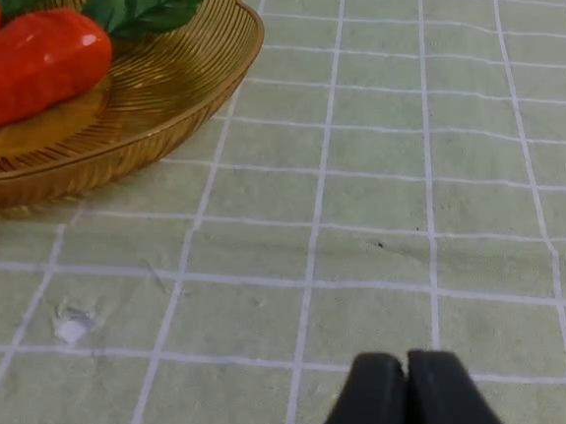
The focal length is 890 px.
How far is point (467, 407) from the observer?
0.096 m

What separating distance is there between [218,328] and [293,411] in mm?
47

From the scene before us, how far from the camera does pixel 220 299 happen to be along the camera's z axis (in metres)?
0.333

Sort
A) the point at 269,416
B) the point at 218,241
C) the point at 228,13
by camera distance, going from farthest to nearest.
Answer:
the point at 228,13, the point at 218,241, the point at 269,416

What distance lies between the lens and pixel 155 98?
0.441 meters

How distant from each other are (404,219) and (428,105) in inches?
3.82

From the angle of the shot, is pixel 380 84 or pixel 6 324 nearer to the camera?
pixel 6 324

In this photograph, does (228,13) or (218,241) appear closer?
(218,241)

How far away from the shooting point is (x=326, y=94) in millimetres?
453

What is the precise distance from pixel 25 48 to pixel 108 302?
137 mm

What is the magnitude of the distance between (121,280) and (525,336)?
0.150m

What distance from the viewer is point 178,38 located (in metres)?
0.463

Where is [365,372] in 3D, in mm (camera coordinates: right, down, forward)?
(10, 19, 108)

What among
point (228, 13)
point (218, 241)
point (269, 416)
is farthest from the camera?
point (228, 13)

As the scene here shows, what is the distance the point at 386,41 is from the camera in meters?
0.501

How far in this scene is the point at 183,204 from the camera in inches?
14.90

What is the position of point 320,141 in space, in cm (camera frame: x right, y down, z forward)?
(1.8, -3.3, 41.9)

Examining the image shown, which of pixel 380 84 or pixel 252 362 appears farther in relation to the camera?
pixel 380 84

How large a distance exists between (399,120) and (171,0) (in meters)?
0.128

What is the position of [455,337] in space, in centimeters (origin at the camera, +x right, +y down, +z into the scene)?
(6.1, 4.5, 31.6)

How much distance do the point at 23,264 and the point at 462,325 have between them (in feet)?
0.542

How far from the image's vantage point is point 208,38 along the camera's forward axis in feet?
1.475

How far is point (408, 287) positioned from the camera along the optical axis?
33.7 cm
